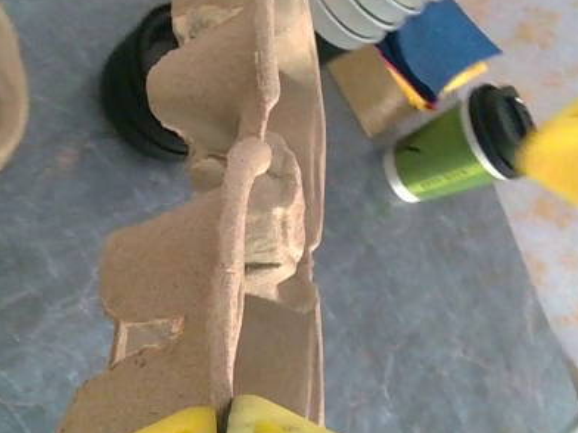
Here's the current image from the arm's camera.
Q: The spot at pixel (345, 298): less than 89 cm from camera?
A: yep
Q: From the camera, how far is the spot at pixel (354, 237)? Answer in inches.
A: Its depth is about 20.4 in.
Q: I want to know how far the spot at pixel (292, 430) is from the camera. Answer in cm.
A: 7.9 cm, roughly.
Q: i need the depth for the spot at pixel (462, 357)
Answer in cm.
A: Maybe 57.7 cm.
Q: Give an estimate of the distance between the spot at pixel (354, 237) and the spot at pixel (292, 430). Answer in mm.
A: It comes to 444 mm.
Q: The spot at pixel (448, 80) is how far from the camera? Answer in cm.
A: Its depth is about 60.1 cm.
